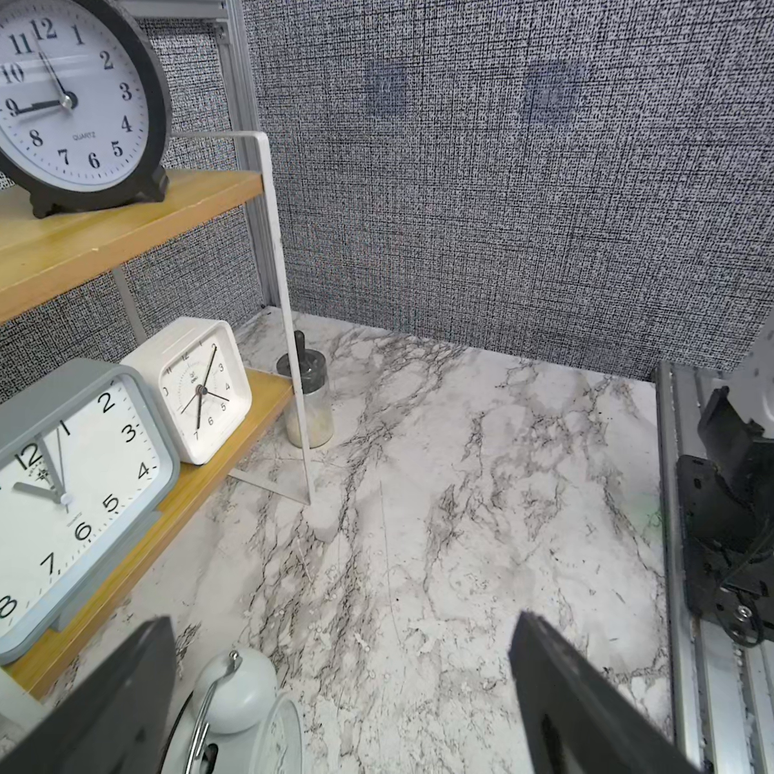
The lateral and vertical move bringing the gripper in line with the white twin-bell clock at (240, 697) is 0.053 m left and 0.160 m down.
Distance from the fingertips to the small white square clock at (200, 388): 0.254 m.
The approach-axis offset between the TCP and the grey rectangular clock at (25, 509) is 0.121 m.
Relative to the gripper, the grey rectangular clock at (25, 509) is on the left.
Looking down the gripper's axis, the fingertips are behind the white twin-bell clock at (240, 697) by 0.080 m.
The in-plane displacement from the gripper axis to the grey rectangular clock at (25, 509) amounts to 0.169 m left and 0.071 m down.
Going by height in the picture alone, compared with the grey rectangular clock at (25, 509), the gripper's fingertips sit lower.
